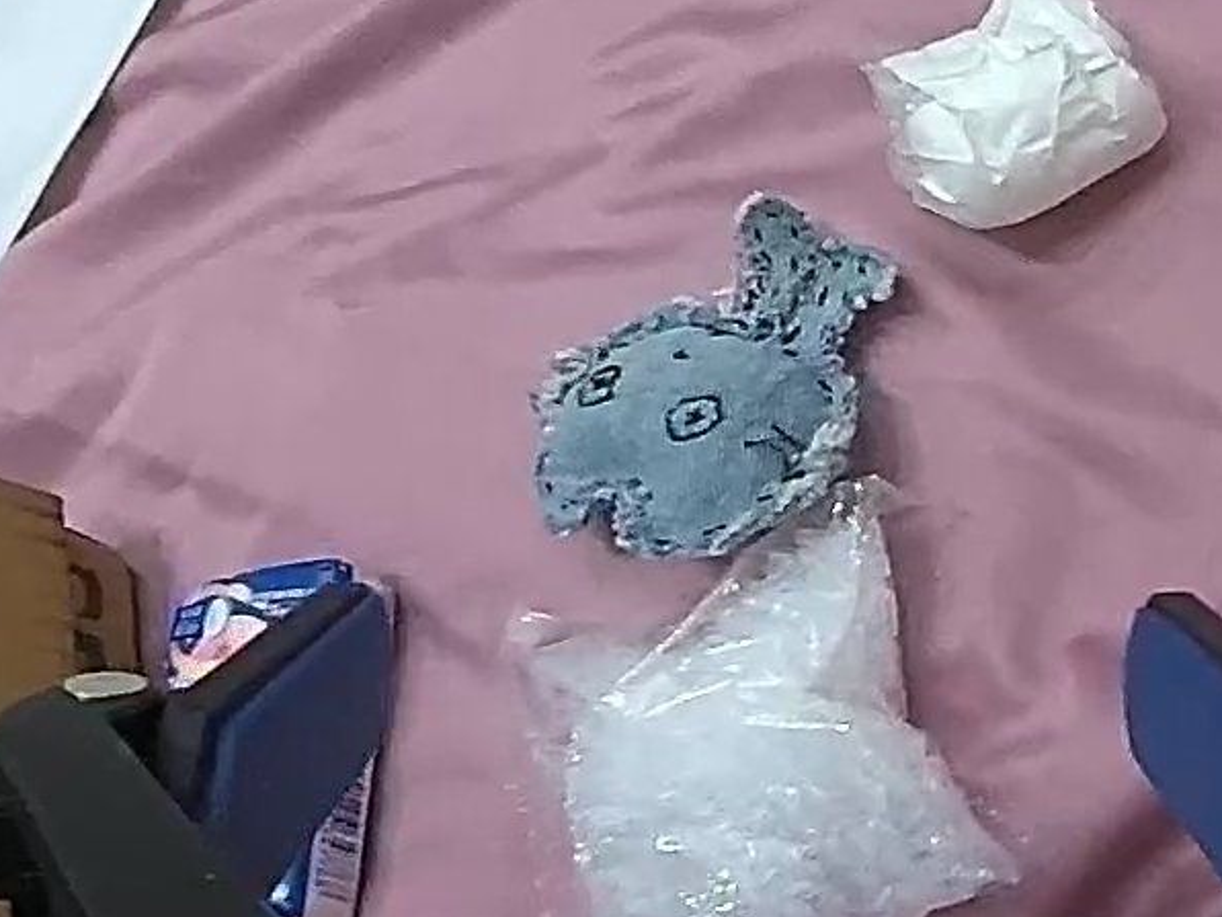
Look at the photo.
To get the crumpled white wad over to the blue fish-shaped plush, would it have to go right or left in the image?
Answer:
Left
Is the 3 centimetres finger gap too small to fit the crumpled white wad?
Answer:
Yes
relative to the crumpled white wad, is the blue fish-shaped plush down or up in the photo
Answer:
Down
